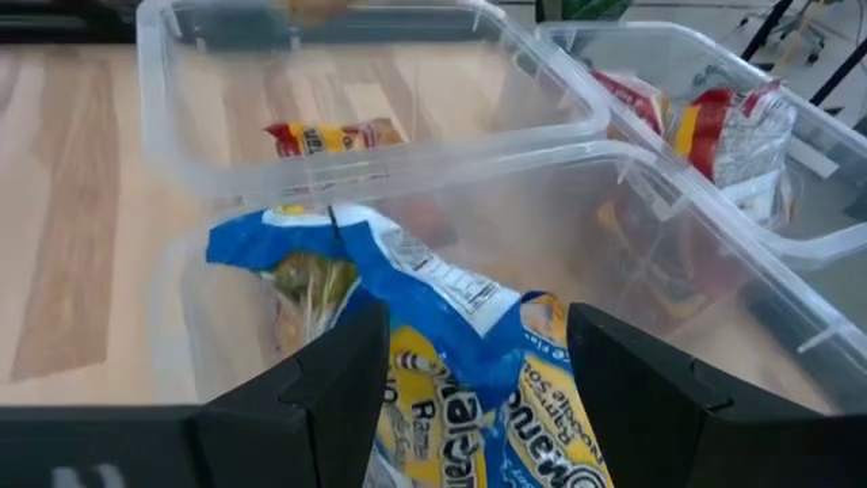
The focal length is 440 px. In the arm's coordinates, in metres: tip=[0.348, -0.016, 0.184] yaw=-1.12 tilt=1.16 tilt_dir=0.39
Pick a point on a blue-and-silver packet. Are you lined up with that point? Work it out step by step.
Blue-and-silver packet: at (434, 312)
Going straight down, the gripper lands at: (462, 371)
Error right in the image: about -0.009 m
Error up in the image: about 0.016 m
Image right, in the arm's axes = (cos(yaw), sin(yaw)) = (cos(-1.12), sin(-1.12)) = (0.436, -0.900)
Image up, in the arm's axes = (-sin(yaw), cos(yaw)) = (0.900, 0.436)
Move = error right * image right + error up * image up = -0.009 * (0.436, -0.900) + 0.016 * (0.900, 0.436) = (0.010, 0.015) m
Target = tip + move = (0.348, -0.016) + (0.010, 0.015) = (0.358, -0.001) m
Length of the move = sqrt(0.010^2 + 0.015^2) = 0.018 m
Lined up (within 0.02 m)? 0.018 < 0.02, so yes
